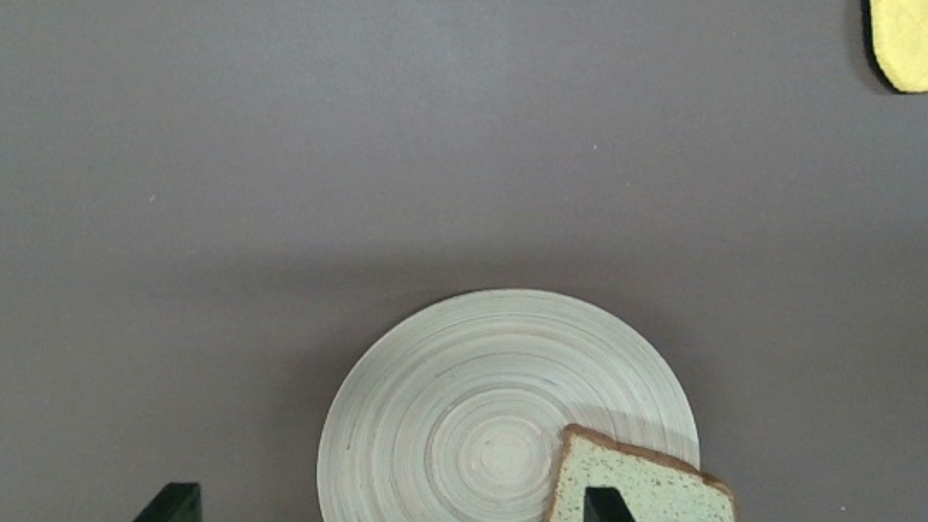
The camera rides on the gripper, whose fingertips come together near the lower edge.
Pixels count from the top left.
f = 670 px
Quick one: lateral offset from the jaws to the plate at (438,455)? (Unit: centimeters) Answer in JSON. Positive means left.
Answer: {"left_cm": -1.0}
What is the projected distance from the fingertips to the plate at (438,455) along the approach direction? (Unit: centimeters) Answer in JSON.
Answer: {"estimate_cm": 36.8}
Is the bread at (682,509) leftward or rightward of the gripper? Answer in JSON.
Answer: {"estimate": "right"}
The bread at (682,509): still ahead of the fingertips after they advance 80 cm in the direction they face? Answer in JSON.
Answer: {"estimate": false}
